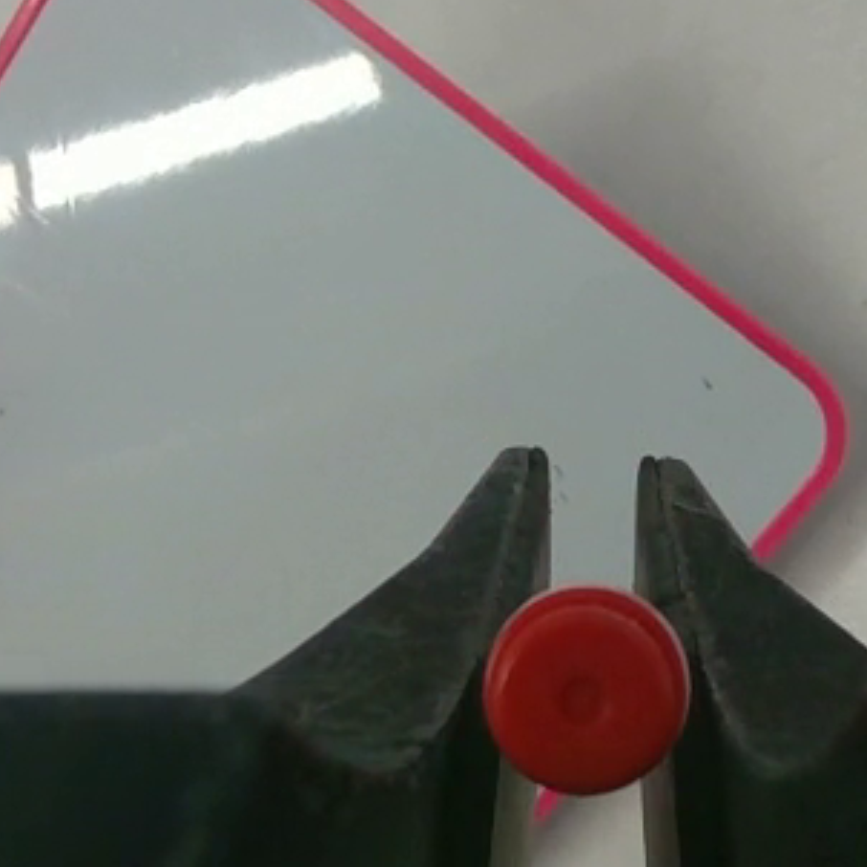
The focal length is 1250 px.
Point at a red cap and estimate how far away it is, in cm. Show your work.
Location: (587, 687)
Edges: (585, 587), (585, 793)
Size in the image = 793 - 587 = 206 px
Actual size ~ 1.3 cm
Depth = focal length * actual size / size in the image = 1250 * 1.3 / 206 = 7.9 cm
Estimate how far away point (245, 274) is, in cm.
37.7
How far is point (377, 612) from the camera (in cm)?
9.4
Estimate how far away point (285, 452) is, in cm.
38.5
